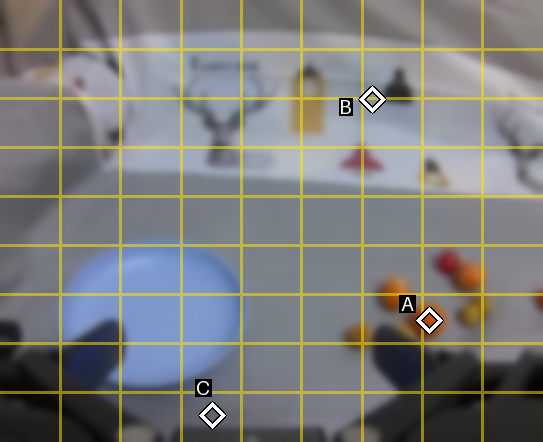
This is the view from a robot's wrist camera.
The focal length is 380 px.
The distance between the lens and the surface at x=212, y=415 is 0.300 metres.
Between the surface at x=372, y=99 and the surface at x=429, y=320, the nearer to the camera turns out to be the surface at x=429, y=320.
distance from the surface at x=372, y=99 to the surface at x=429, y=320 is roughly 0.438 metres
